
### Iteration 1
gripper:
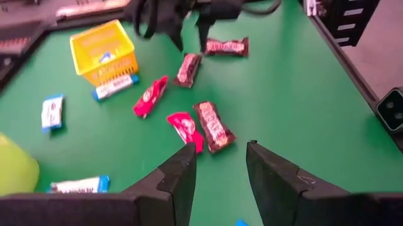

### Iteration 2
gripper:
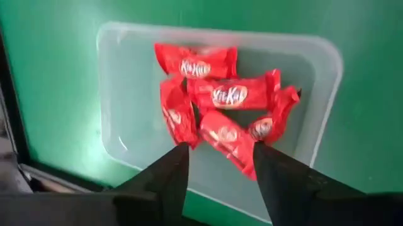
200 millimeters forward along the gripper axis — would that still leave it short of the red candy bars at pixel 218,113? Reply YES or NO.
NO.
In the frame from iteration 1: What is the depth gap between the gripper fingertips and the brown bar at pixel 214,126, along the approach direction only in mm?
Approx. 177 millimeters.
